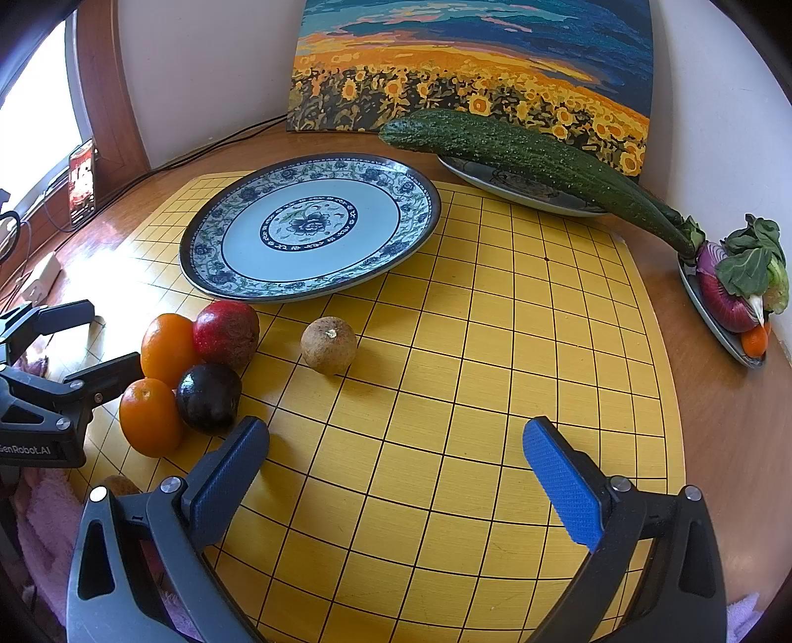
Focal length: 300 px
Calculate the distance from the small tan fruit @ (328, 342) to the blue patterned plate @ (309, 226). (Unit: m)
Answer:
0.107
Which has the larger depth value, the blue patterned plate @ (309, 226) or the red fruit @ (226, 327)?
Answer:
blue patterned plate
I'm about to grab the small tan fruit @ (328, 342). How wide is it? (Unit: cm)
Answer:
2.2
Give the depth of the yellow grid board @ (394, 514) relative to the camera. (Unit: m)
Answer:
0.094
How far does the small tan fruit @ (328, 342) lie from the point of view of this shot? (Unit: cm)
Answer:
11.4
